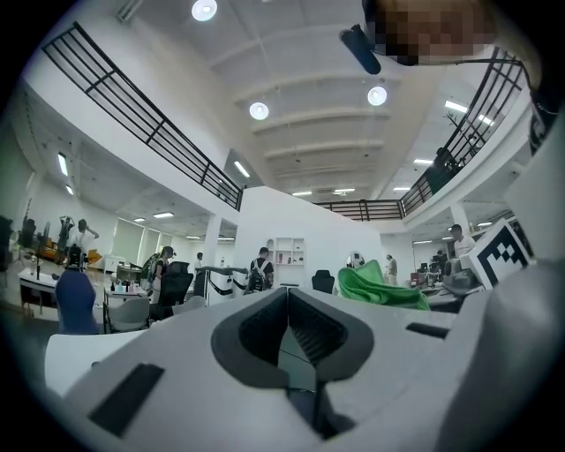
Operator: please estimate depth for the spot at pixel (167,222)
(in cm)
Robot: 418.2 centimeters.
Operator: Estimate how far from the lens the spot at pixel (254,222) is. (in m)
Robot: 3.534 meters.
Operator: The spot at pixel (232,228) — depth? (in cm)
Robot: 490.8 centimeters.
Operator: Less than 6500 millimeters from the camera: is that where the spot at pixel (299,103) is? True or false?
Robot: True.
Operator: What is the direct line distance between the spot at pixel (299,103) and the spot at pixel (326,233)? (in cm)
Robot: 422.6 centimeters.
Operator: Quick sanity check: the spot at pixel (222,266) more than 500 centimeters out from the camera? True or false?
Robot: False.
